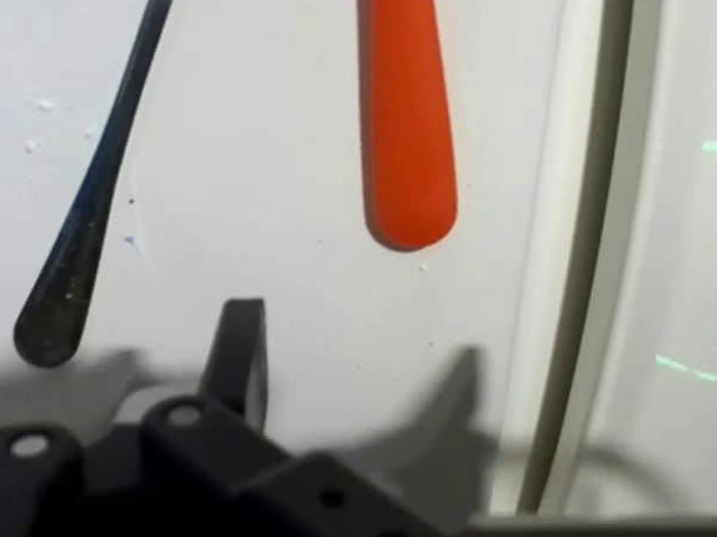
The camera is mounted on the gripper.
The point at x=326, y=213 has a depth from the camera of 23.9 centimeters.
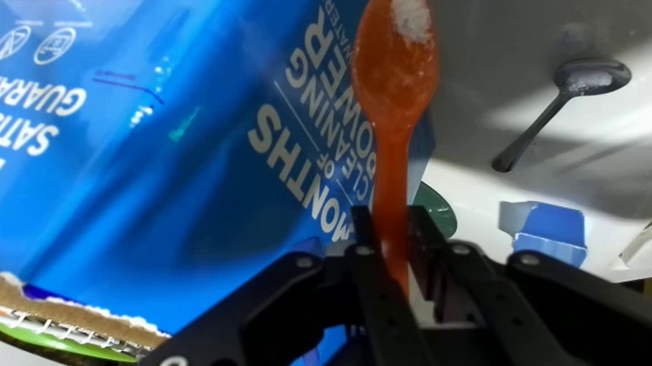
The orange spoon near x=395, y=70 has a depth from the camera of 15.4 centimeters.
